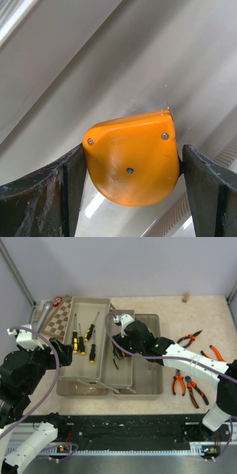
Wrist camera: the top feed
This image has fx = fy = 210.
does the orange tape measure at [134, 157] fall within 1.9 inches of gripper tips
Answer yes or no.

Yes

